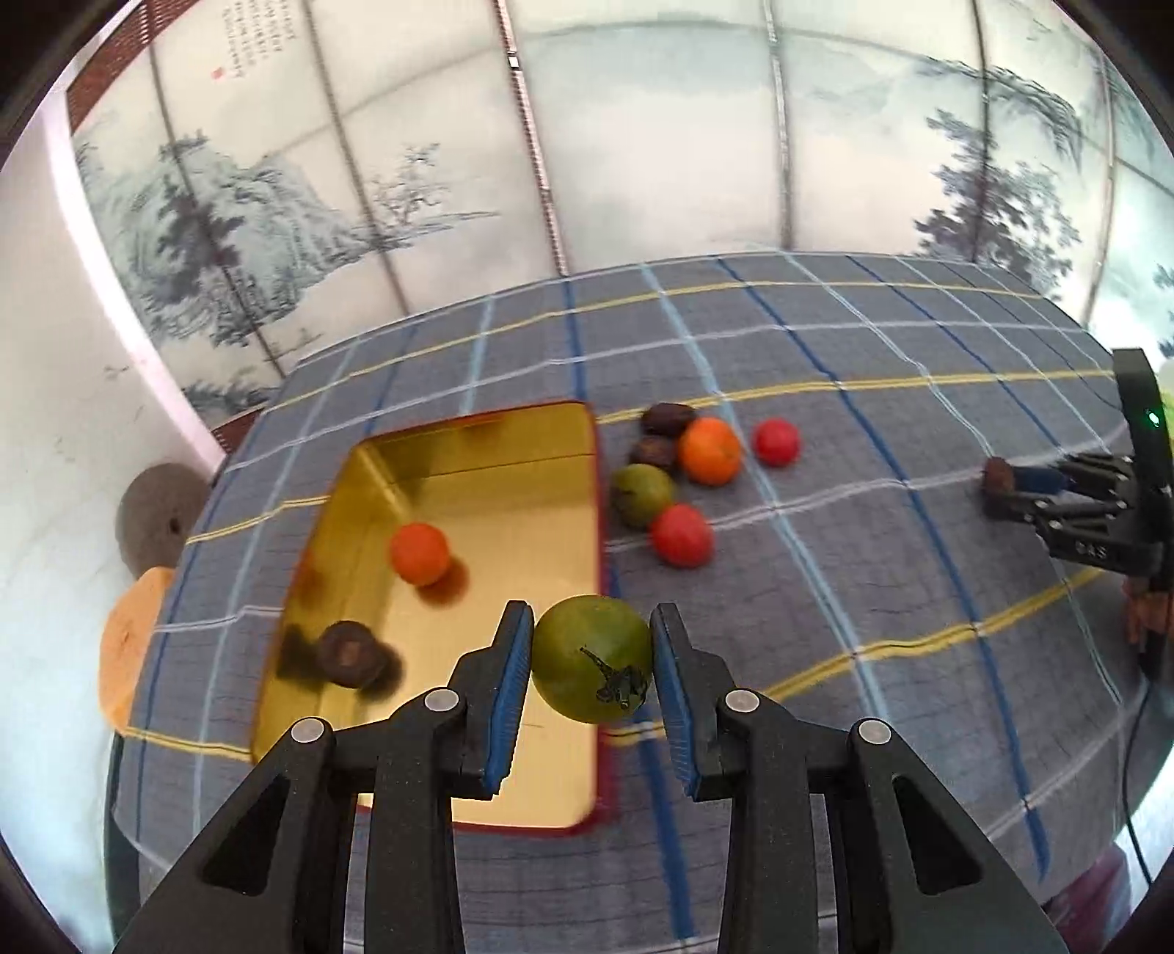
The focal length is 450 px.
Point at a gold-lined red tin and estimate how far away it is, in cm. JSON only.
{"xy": [507, 478], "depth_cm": 31.2}
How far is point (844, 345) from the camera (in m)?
0.36
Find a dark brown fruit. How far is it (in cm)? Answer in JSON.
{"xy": [353, 654], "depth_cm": 21.0}
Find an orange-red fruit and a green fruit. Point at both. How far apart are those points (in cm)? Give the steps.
Orange-red fruit: pixel (419, 552), depth ≈ 24.7 cm
Green fruit: pixel (640, 496), depth ≈ 24.8 cm
Gap across the image ≈ 13.1 cm
Depth gap = 24.8 - 24.7 = 0.1 cm
Distance = sqrt(gap across the image^2 + depth gap^2) = sqrt(13.1^2 + 0.1^2) = 13.1 cm
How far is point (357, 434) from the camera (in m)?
0.40
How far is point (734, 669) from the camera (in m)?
0.20
